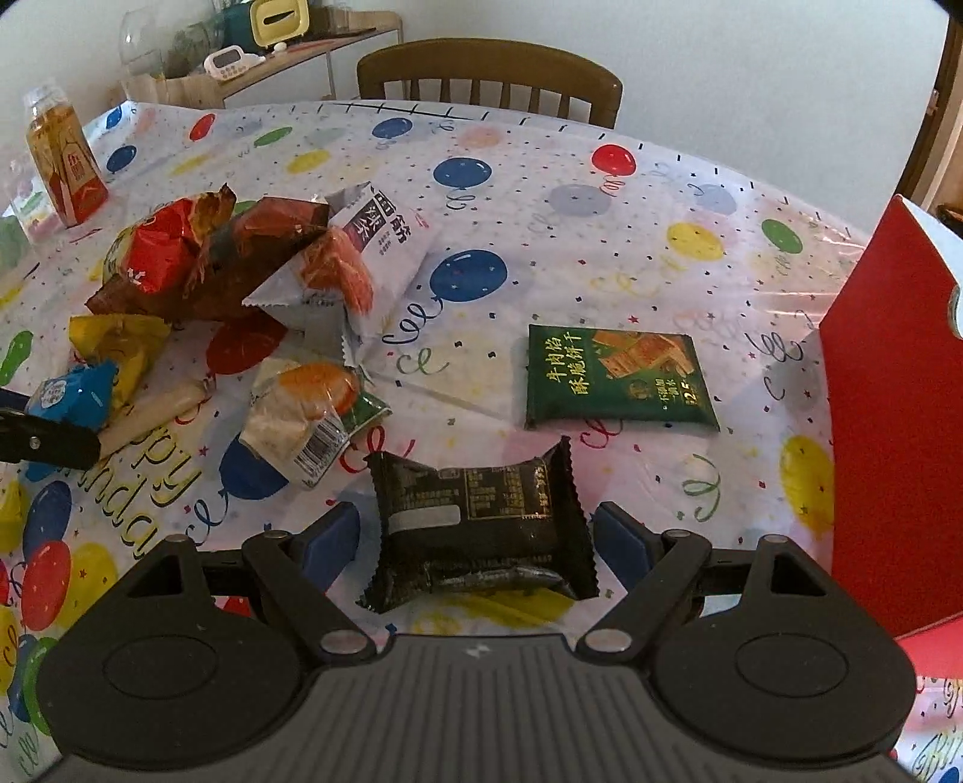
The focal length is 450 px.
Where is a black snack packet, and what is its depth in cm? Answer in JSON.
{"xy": [482, 530], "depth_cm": 13.1}
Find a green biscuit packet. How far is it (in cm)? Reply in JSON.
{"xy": [620, 380], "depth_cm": 18.1}
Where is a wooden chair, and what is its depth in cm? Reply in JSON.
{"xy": [488, 73], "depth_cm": 59.2}
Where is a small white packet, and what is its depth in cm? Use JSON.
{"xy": [301, 422], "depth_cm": 14.4}
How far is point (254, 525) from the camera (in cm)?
15.4
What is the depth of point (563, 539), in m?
0.135
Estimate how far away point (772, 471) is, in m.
0.166
